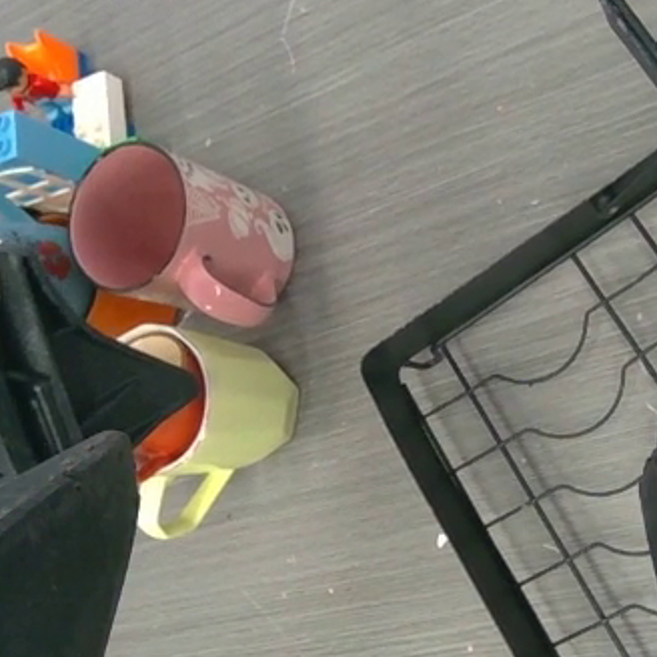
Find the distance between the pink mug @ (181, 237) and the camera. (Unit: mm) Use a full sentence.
From the lens, the pink mug @ (181, 237) is about 466 millimetres away.

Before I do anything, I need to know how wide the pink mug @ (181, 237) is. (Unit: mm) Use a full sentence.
In reality, the pink mug @ (181, 237) is 78 millimetres wide.

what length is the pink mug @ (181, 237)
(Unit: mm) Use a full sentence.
The length of the pink mug @ (181, 237) is about 132 millimetres.

